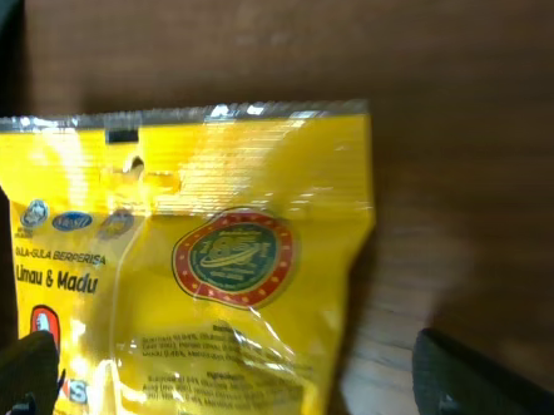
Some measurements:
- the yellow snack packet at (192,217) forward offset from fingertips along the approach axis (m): 0.021
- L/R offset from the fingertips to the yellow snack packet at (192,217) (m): left by 0.009
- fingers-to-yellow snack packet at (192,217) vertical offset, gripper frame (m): up by 0.027
